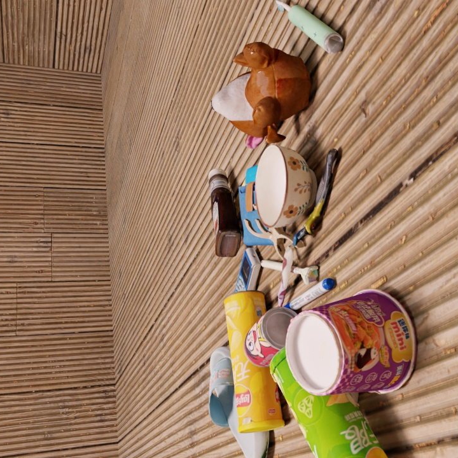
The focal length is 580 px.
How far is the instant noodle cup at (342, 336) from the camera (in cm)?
60.0
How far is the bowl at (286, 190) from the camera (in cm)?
81.0
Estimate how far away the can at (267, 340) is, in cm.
85.3
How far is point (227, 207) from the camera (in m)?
1.05
